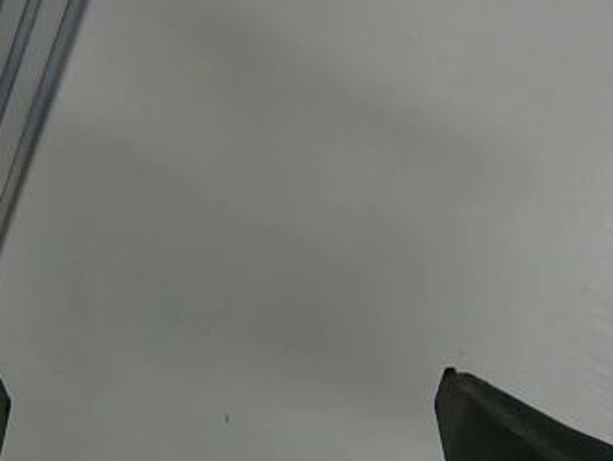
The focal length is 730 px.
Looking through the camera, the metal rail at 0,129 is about 289 mm away.
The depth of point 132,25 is 252 mm.
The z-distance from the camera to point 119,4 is 252 mm.
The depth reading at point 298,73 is 238 mm.
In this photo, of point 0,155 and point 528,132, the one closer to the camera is point 528,132.
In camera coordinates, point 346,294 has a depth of 240 mm.
